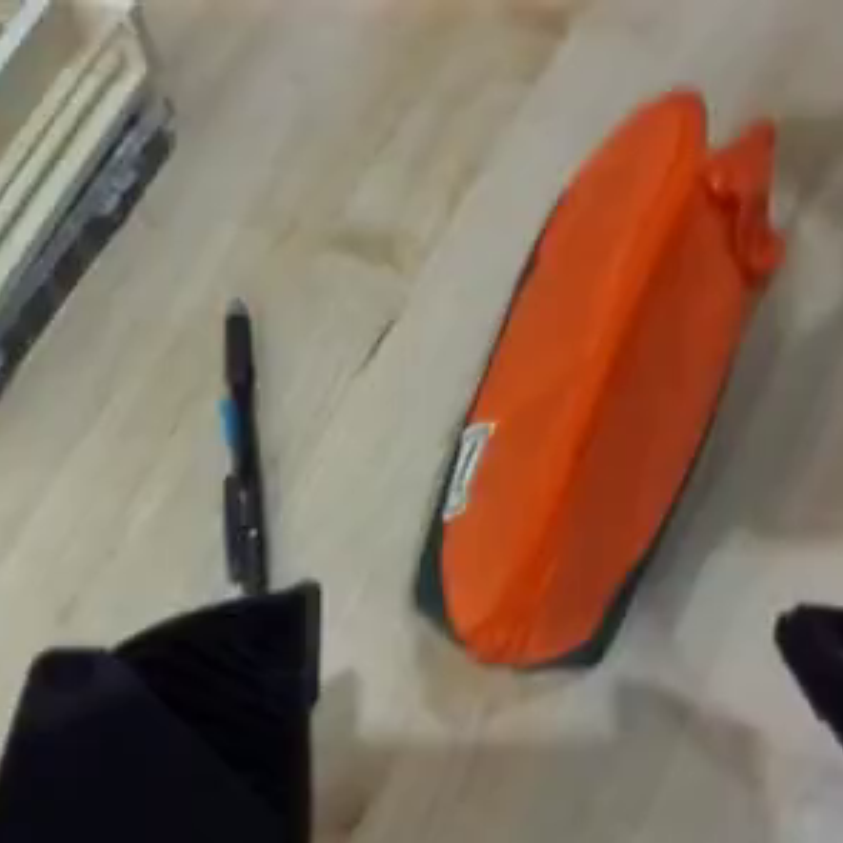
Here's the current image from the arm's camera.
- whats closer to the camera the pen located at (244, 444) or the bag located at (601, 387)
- the bag
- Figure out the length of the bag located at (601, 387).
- roughly 19.2 centimeters
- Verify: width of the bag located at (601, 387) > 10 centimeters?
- no
